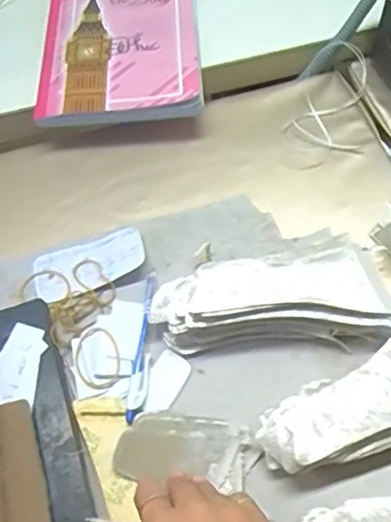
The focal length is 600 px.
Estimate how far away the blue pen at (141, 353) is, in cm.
49.4
